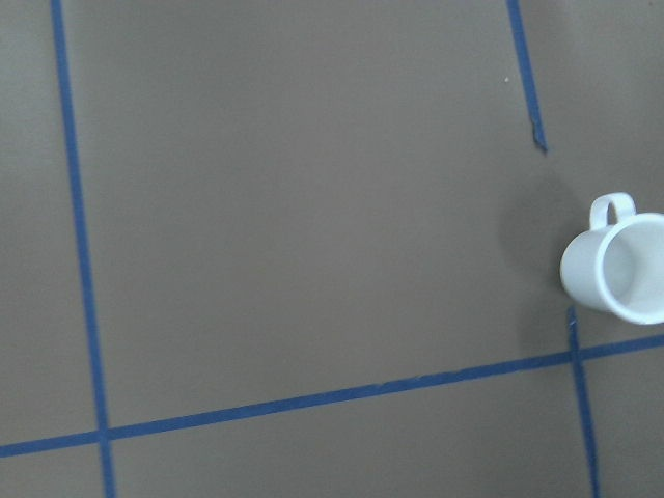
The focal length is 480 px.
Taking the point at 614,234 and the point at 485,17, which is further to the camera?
the point at 485,17

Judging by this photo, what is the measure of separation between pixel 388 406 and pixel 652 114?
1.098ft

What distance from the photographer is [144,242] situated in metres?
0.407

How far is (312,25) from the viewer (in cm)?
41.7

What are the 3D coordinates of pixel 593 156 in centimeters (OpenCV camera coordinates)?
(22.2, -8.1, 41.0)

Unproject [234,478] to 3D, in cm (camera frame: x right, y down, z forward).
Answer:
(-8.0, 18.6, 39.6)

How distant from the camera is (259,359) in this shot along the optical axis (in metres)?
0.401

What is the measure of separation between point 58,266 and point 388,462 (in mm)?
320

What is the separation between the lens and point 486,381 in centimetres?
39.9

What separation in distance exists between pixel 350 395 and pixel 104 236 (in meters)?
0.246

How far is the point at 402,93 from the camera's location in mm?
413

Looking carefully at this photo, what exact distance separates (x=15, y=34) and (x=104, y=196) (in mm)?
166

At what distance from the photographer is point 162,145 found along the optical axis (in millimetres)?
411

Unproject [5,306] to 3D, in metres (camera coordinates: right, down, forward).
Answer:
(-0.275, 0.046, 0.404)

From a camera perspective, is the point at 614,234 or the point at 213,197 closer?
the point at 614,234

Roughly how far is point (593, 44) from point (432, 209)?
202 mm

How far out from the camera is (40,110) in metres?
0.414

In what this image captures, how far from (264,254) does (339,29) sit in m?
0.205

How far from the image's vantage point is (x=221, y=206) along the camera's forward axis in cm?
40.8

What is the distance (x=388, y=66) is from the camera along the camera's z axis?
0.414 metres
